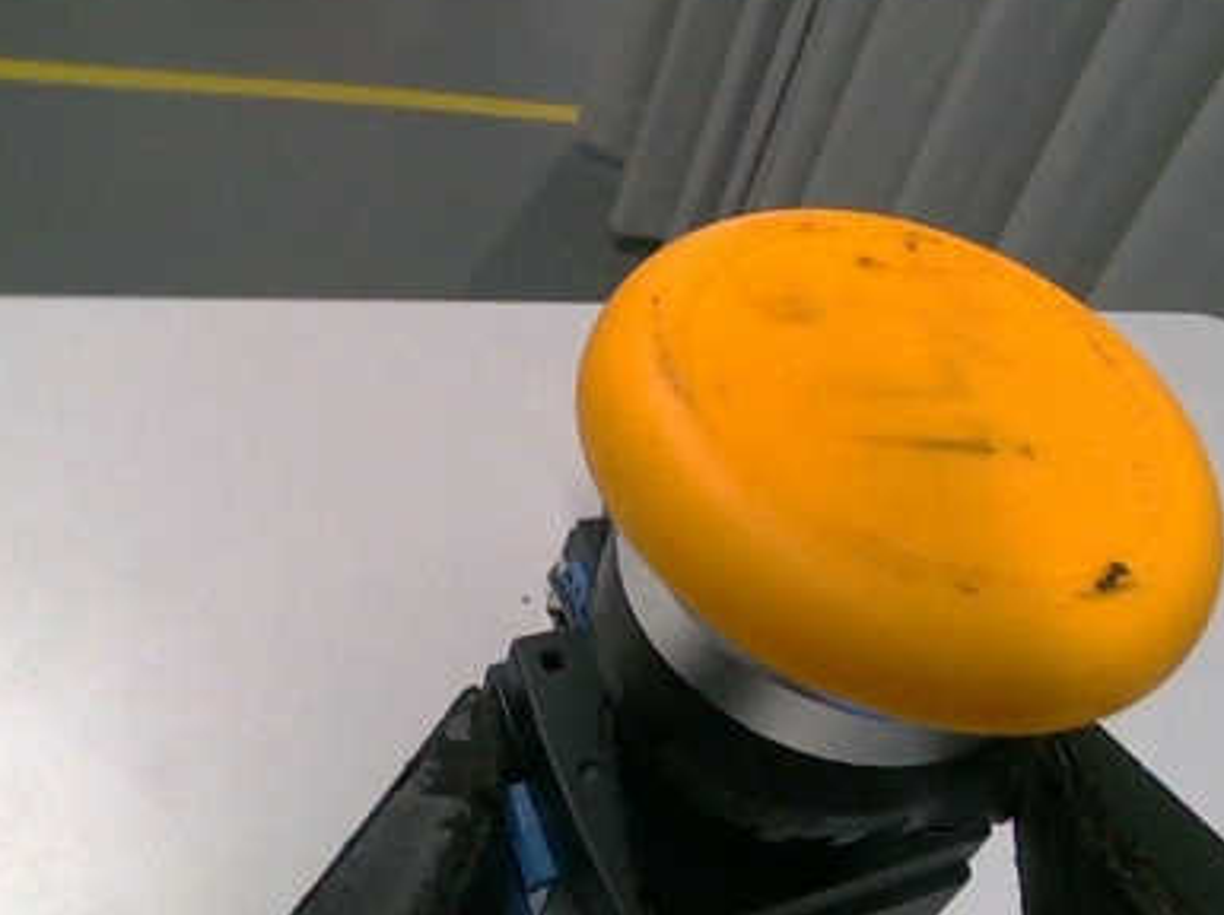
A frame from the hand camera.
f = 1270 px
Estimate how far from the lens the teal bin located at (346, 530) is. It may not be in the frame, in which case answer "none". none
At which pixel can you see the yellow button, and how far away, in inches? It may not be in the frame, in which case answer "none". (894, 449), 2.7 in
